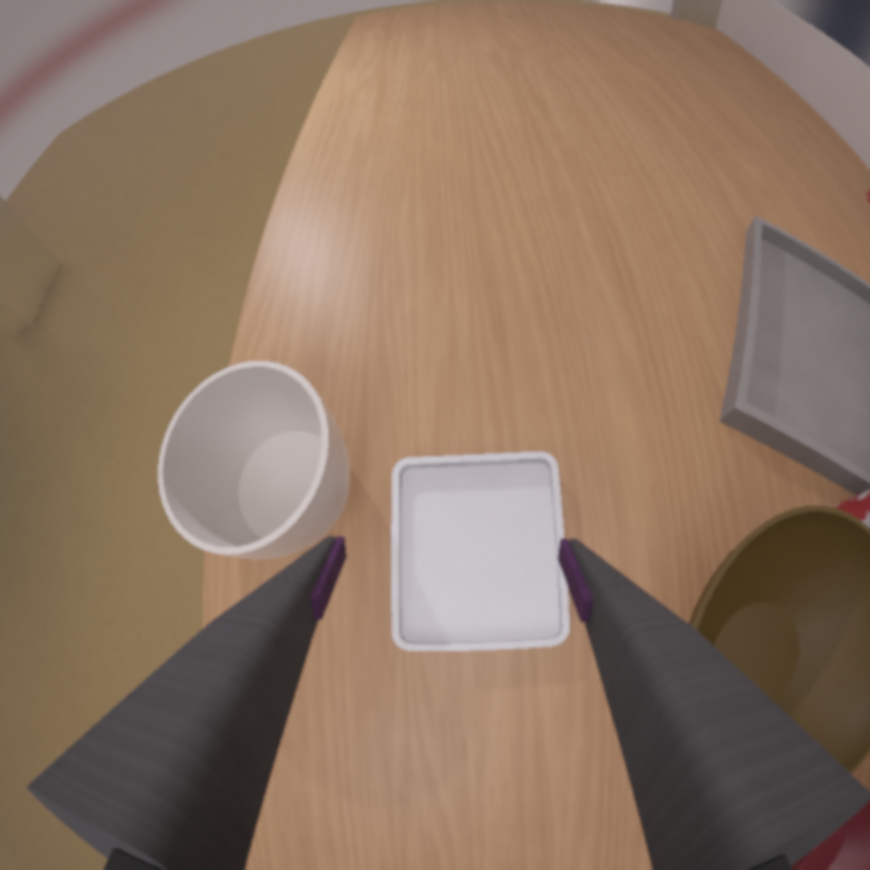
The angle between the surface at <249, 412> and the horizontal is 80 degrees.
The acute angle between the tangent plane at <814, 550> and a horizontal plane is 53 degrees.
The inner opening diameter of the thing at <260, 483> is 95 millimeters.
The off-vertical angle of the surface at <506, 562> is 90 degrees.
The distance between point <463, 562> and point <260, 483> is 138 millimeters.
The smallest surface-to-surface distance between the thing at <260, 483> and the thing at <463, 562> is 24 millimeters.
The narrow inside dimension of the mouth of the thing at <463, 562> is 86 millimeters.
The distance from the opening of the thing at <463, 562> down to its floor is 9 millimeters.
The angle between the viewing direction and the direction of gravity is 22 degrees.
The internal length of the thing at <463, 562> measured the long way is 101 millimeters.
